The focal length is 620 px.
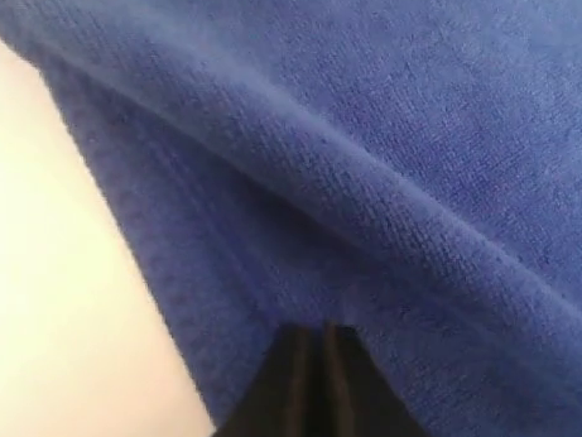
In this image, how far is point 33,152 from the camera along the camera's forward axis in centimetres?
13.6

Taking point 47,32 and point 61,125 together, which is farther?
point 61,125

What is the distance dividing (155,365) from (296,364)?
0.045 meters

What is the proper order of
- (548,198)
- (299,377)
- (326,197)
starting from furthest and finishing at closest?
(548,198) > (326,197) > (299,377)

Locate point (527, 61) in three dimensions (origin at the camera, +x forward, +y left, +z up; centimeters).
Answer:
(14.7, -5.6, 3.7)

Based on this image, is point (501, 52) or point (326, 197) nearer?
point (326, 197)

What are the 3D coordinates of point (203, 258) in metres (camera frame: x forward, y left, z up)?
(0.122, 0.017, -0.008)

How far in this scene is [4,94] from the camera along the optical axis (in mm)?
137

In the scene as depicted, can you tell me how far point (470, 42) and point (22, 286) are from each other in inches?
4.40

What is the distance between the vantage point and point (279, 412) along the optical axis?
8.5 cm

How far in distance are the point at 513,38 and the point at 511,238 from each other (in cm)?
4.9

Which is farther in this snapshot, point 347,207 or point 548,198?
point 548,198

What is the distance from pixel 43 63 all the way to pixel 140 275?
4.7 cm

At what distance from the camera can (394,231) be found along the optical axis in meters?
0.120

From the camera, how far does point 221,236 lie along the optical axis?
12.3 cm

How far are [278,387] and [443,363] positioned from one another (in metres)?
0.049

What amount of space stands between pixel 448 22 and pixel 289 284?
2.83 inches

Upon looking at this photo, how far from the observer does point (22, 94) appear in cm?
13.8

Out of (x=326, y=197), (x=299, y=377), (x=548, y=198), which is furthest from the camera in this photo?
(x=548, y=198)

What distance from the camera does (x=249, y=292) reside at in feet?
0.401

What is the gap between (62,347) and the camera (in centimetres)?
12.9

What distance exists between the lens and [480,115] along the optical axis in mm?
139

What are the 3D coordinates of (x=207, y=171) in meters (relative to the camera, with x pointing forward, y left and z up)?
(0.124, 0.017, 0.009)
